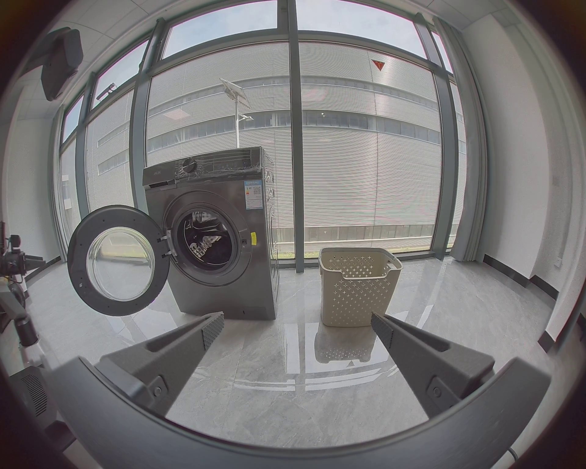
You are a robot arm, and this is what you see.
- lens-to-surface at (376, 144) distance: 107.8 centimetres
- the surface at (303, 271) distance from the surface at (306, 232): 32.2 centimetres
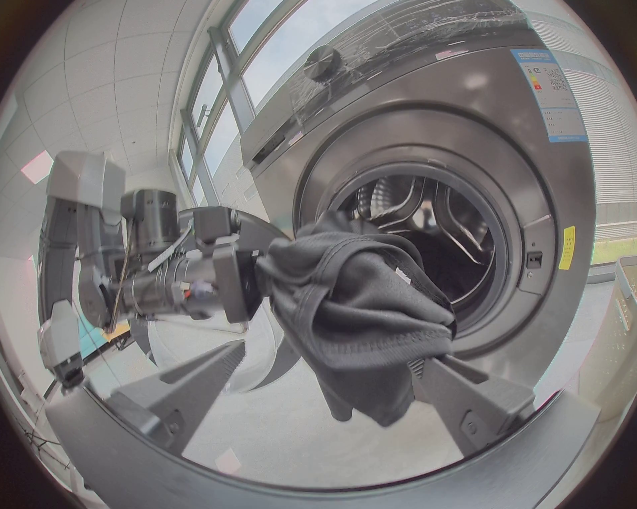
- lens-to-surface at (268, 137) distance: 28.8 centimetres
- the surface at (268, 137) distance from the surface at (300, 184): 11.6 centimetres
